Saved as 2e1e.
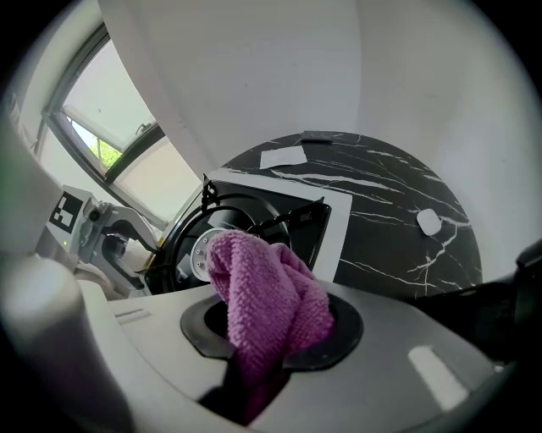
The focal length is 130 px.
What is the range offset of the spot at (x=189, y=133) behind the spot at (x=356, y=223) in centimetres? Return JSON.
{"value_cm": 25.3}

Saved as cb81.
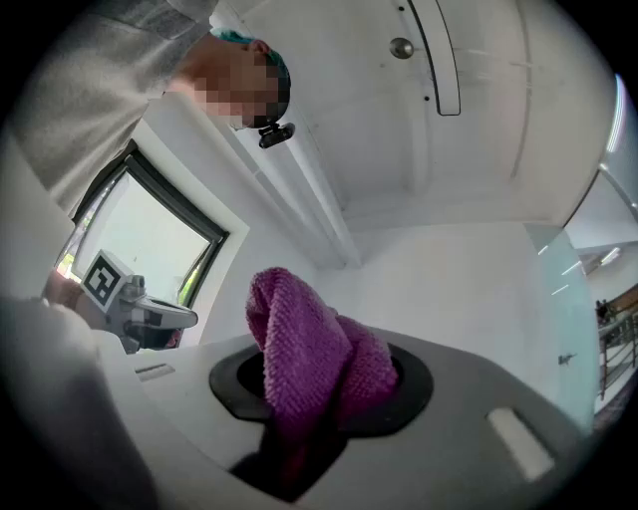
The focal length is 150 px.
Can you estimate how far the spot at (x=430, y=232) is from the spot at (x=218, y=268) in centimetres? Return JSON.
{"value_cm": 178.1}

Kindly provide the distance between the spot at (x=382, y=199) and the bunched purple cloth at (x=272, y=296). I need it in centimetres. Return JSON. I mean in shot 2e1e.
{"value_cm": 27.4}

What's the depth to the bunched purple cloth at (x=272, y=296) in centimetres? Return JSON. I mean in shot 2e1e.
{"value_cm": 5.4}

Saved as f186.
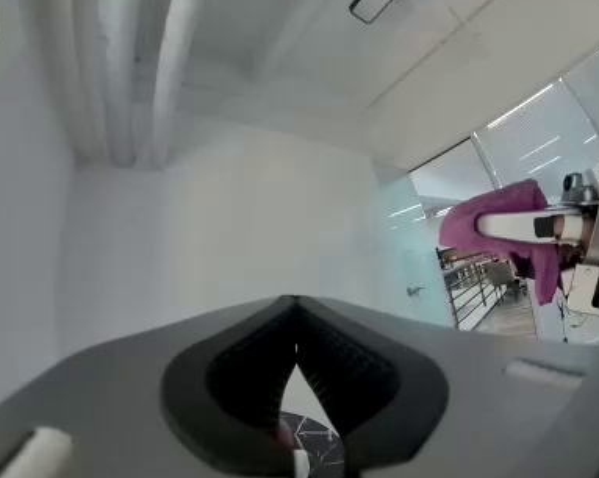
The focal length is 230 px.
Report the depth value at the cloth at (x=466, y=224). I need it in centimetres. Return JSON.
{"value_cm": 25.7}

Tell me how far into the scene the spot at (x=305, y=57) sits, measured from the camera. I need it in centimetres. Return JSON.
{"value_cm": 147.2}

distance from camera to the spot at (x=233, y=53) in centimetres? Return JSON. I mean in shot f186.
{"value_cm": 143.6}

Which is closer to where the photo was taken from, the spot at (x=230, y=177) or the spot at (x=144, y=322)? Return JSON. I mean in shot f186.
{"value": "spot at (x=144, y=322)"}

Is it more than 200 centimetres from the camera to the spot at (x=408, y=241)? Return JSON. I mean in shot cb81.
{"value": false}

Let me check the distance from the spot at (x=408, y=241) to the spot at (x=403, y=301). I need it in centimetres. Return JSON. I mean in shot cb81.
{"value_cm": 58.8}

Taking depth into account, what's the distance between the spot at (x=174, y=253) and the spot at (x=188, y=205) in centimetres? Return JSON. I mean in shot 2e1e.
{"value_cm": 9.4}

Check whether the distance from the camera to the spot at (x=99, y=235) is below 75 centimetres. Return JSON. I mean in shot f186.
{"value": false}

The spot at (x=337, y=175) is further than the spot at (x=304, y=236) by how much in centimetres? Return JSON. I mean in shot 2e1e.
{"value_cm": 13.4}

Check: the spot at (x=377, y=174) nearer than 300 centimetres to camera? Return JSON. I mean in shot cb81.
{"value": true}

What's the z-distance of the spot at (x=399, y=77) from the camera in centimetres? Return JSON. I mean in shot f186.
{"value_cm": 171.0}

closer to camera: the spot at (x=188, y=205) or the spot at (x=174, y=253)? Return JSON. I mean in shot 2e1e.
{"value": "spot at (x=174, y=253)"}

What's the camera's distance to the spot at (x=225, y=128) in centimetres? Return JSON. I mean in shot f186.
{"value_cm": 138.3}

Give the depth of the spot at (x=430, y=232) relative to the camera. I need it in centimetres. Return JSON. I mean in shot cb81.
{"value_cm": 125.8}

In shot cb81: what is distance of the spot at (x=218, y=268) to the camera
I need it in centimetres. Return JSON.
{"value_cm": 85.0}

